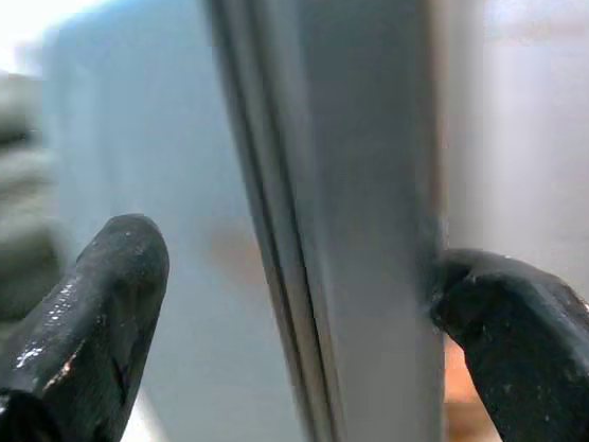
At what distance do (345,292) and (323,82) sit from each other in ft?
0.143

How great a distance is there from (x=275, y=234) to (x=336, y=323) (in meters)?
0.025

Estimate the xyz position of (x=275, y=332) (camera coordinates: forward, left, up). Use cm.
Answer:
(10.1, 0.4, -2.6)

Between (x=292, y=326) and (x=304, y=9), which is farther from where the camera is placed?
(x=292, y=326)

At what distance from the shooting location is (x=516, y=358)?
7.2 centimetres

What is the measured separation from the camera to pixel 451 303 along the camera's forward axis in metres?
0.089

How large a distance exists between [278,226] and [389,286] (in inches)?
1.16

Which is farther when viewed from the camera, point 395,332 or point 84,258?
point 395,332

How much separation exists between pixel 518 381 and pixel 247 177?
2.38 inches

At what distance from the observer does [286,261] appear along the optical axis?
0.295ft

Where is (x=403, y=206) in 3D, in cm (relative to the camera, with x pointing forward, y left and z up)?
(9.0, -2.3, 0.3)

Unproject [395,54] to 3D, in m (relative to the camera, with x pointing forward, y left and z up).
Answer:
(0.079, -0.018, 0.030)

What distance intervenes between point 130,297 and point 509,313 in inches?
2.53

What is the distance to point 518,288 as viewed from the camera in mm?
73

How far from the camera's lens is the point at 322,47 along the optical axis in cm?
7.4

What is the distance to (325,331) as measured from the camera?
95 millimetres

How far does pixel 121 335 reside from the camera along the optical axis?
0.068 m

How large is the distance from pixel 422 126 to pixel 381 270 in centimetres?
3.1

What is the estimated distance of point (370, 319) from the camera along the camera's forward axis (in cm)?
9.7

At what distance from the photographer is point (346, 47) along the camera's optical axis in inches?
2.98
